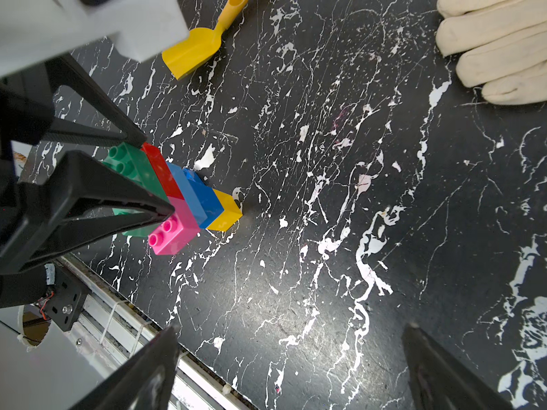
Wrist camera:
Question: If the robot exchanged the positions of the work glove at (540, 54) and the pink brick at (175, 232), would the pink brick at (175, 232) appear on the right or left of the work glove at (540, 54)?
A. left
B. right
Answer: B

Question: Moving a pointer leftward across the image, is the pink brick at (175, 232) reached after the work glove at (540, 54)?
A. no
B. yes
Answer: B

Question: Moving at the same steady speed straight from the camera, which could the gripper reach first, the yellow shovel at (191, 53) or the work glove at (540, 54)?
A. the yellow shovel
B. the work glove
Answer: B

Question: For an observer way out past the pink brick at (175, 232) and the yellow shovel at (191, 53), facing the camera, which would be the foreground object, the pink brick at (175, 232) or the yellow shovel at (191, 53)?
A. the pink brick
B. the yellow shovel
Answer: B

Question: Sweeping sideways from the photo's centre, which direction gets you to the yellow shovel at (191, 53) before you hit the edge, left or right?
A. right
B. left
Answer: B

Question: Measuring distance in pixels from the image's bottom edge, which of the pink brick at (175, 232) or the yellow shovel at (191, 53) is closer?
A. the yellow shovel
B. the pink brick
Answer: B

